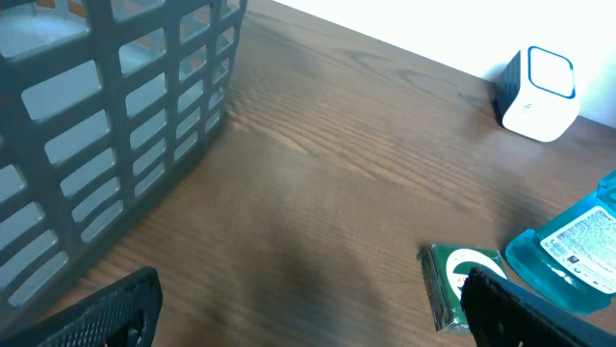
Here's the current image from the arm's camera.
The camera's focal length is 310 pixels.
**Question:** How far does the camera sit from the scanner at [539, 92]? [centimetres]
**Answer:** Approx. 42.4 centimetres

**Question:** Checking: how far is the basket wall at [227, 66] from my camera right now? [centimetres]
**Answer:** Approx. 21.8 centimetres

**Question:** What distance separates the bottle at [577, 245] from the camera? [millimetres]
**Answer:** Approx. 239 millimetres

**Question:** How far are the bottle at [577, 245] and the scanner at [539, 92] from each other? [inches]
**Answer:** Approx. 10.7 inches

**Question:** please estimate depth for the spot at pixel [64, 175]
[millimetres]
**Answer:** Approx. 125 millimetres

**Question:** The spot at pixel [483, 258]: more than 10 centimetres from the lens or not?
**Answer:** Yep

